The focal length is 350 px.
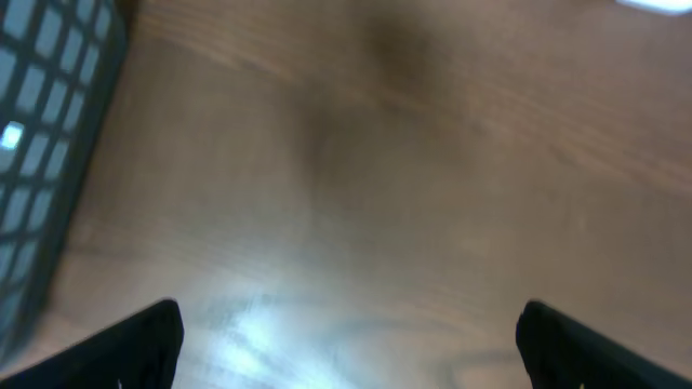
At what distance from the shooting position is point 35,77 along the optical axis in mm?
204

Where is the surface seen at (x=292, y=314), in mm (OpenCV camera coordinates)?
(-49, 104, 305)

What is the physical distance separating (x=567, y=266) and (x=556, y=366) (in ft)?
1.00

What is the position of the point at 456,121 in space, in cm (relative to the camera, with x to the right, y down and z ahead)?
(10.2, -7.0, 33.4)

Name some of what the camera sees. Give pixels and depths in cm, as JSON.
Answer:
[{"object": "basket", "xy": [44, 129], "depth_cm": 22.5}]

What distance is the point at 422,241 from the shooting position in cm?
32.2

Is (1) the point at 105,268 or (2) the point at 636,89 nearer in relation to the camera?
(1) the point at 105,268

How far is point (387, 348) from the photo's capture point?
312 mm

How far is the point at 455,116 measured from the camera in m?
0.33

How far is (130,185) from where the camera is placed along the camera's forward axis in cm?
29.9

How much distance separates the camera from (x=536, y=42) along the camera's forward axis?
1.141 ft

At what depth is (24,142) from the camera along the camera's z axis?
8.27 inches

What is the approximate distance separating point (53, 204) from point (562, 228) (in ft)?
1.43

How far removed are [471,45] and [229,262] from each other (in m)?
0.30

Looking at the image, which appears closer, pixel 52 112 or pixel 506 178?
pixel 52 112

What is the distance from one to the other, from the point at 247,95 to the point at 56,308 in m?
0.24

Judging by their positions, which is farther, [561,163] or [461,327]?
[561,163]

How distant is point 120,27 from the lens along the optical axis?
0.950 feet
